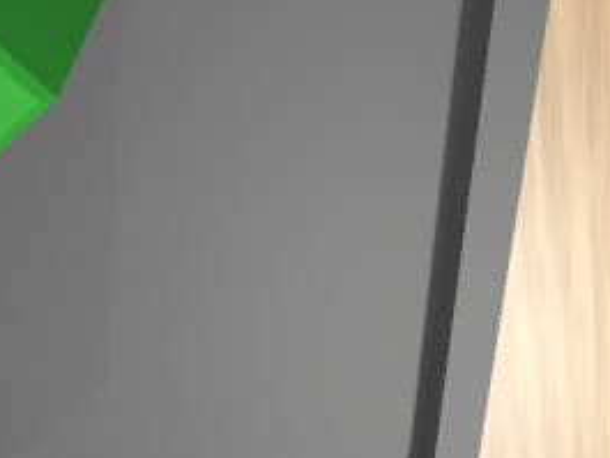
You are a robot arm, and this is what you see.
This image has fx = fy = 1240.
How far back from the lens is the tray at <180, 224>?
Around 16.6 cm.

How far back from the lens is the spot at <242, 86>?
Around 15.6 cm.

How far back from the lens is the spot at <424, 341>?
Around 17.5 cm.

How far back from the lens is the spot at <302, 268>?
Around 16.9 cm.

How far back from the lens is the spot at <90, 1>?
Around 13.0 cm.

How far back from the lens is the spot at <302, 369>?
Around 17.8 cm.

